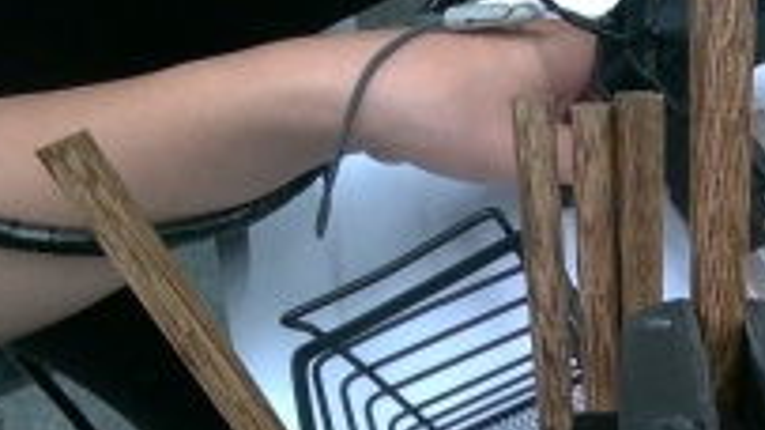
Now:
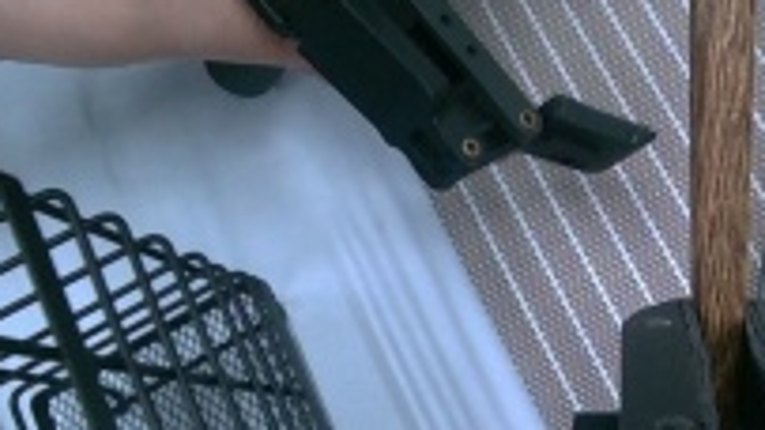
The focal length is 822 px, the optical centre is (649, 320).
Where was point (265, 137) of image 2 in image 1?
hidden
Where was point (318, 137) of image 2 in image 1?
hidden
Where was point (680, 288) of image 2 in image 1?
out of view
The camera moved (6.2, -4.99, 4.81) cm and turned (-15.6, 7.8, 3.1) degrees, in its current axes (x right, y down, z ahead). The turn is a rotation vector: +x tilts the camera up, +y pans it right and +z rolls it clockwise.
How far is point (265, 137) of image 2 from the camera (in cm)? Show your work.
Same point in image 1: hidden, so can't triangulate
Depth ≈ 29.8 cm
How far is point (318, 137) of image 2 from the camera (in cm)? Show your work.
Same point in image 1: hidden, so can't triangulate
Depth ≈ 29.6 cm
